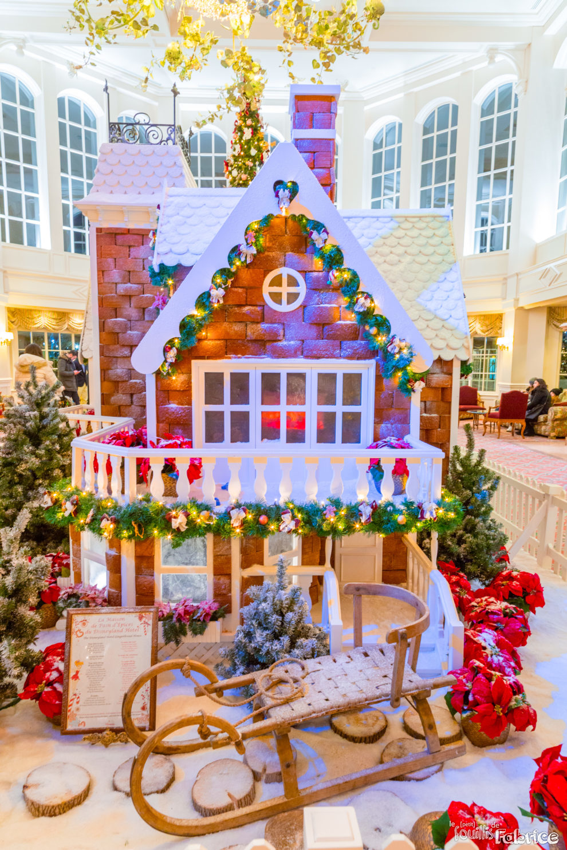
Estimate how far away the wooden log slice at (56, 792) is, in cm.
259.8
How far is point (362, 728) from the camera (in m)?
3.11
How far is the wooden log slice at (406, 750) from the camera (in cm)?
288.8
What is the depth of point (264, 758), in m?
2.84
